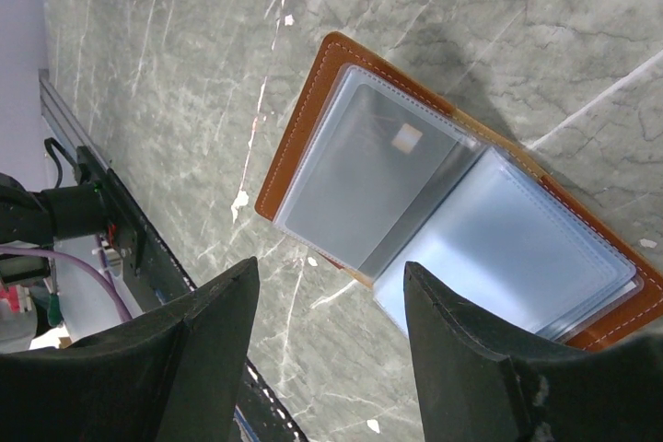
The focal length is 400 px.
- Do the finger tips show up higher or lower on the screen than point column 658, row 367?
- Higher
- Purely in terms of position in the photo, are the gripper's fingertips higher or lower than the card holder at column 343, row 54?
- Lower
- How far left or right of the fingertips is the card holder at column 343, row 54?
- Right: 0.5 cm
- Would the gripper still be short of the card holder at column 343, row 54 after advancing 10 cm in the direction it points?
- Nope
